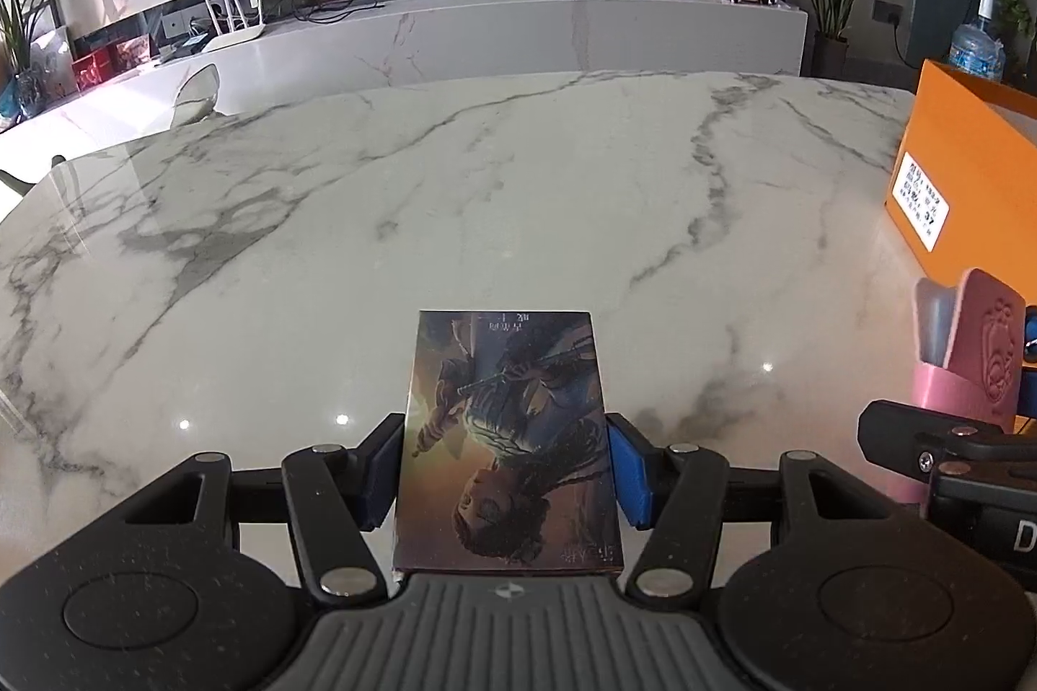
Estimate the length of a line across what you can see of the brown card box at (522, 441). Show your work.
Real size: about 5.1 cm
Opposite edges: (404, 441), (607, 442)
Size in the image = sqrt((607 - 404)^2 + (442 - 441)^2) = 203 px
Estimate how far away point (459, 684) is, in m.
0.047
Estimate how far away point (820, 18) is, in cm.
142.5
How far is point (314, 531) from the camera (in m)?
0.072
